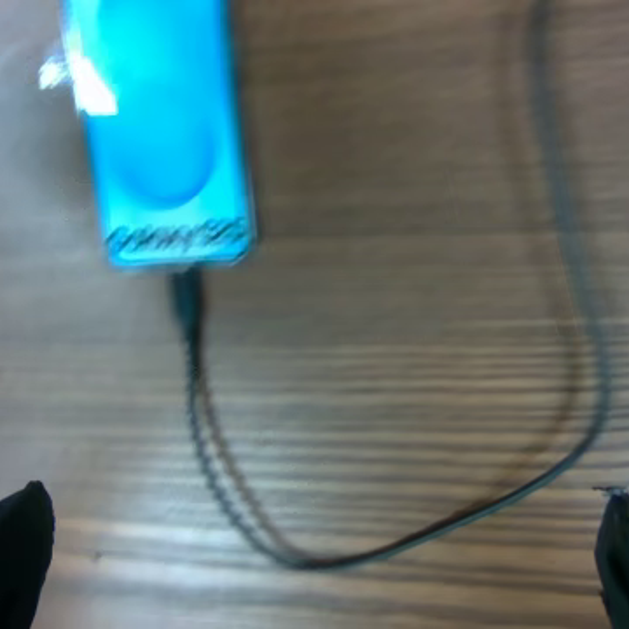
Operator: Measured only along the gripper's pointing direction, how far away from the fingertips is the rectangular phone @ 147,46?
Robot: 7.2 in
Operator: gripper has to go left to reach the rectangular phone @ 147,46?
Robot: yes
